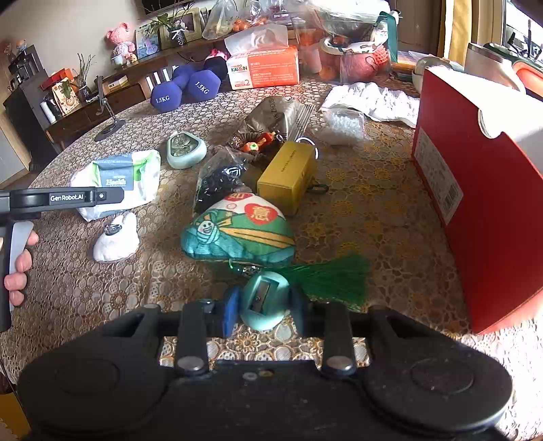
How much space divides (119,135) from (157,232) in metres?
0.33

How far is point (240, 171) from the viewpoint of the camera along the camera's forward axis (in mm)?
205

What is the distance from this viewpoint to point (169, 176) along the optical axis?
0.29 m

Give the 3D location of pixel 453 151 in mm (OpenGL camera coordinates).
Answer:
(148, 64, -153)

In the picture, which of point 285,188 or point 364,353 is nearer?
point 364,353

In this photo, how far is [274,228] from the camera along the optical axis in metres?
0.17

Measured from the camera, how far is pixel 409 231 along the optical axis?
0.619ft

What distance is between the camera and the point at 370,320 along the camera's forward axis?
0.08 meters

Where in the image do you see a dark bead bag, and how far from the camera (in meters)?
[216,176], 0.204 meters

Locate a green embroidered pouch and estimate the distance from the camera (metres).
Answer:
[237,234], 0.166 metres

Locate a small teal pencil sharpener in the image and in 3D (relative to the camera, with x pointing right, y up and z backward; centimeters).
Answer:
(262, 302), at (-0.2, -3.6, -12.6)

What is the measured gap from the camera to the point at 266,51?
0.39 metres

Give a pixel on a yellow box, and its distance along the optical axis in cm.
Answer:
(289, 172), 20.3 cm

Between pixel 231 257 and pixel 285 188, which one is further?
pixel 285 188

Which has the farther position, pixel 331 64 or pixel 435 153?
pixel 331 64

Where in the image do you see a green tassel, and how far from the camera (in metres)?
[332,274], 0.177 metres

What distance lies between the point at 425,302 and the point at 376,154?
17.5 centimetres

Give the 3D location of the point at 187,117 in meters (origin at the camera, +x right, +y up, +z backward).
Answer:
(-0.140, 0.201, -0.397)

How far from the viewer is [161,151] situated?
1.101ft

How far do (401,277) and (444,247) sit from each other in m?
0.05

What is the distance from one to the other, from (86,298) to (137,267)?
0.221ft

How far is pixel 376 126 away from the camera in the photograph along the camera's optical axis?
11.65 inches

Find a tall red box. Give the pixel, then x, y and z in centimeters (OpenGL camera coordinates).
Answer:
[475,203], at (14.6, 2.0, -13.2)
